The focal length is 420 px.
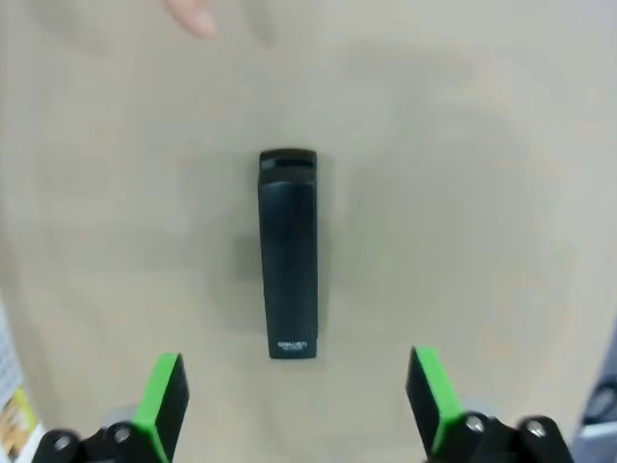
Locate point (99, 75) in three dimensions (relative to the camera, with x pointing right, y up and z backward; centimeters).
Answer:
(-12.6, 9.5, -21.9)

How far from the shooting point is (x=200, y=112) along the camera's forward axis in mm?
228

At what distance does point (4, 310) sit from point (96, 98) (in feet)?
0.583

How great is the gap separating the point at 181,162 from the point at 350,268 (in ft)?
0.395

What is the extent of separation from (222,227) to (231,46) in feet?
0.350

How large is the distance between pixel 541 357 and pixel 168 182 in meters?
0.296

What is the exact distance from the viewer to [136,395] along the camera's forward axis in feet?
0.912

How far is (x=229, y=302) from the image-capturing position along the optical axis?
0.850ft

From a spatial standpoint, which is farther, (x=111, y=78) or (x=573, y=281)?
(x=573, y=281)

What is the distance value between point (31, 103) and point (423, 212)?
26.0 centimetres

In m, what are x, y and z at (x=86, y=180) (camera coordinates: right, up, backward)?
(-0.139, 0.033, -0.236)

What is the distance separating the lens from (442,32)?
21.9cm

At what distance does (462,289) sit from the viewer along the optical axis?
0.857ft

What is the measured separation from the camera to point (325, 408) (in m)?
0.283

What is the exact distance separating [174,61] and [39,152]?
108mm

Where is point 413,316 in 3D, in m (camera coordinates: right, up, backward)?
(0.069, -0.055, -0.265)

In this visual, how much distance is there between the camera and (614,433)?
57.47 inches

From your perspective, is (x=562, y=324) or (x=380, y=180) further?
(x=562, y=324)

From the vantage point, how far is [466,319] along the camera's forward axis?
0.877 ft

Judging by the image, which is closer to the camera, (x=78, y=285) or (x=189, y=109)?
(x=189, y=109)

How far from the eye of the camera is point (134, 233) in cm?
24.6
